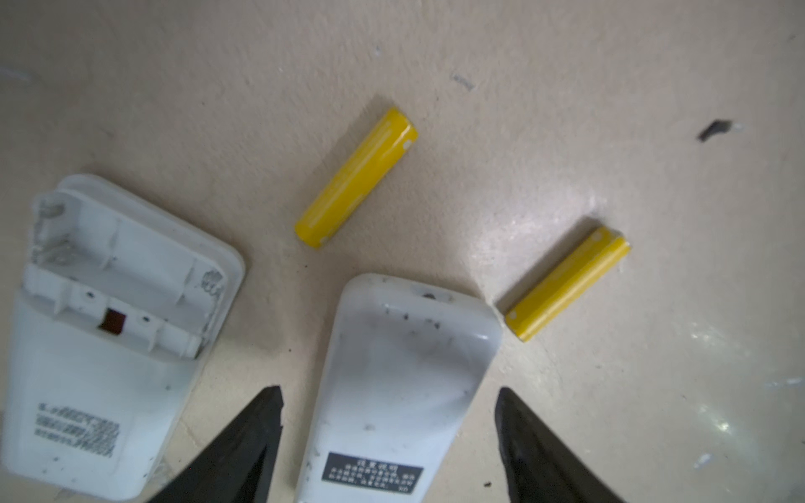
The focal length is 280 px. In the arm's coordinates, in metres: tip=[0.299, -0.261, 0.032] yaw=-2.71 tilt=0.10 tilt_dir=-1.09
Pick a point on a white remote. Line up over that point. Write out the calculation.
White remote: pixel (405, 370)
Where the gripper would land: (383, 401)
Gap right in the image ≈ 0.007 m
Gap up in the image ≈ 0.013 m
Image right, in the arm's axes = (cos(yaw), sin(yaw)) = (cos(-2.71), sin(-2.71)) = (-0.908, -0.418)
Image up, in the arm's axes = (-sin(yaw), cos(yaw)) = (0.418, -0.908)
Move = gap right · image right + gap up · image up = 0.007 · (-0.908, -0.418) + 0.013 · (0.418, -0.908) = (-0.001, -0.015) m
Target = tip + move = (0.299, -0.261) + (-0.001, -0.015) = (0.298, -0.276) m
Distance to move = √((-0.001)² + (-0.015)²) = 0.015 m
Lined up before the move (within 0.02 m)? 0.015 < 0.02, so yes
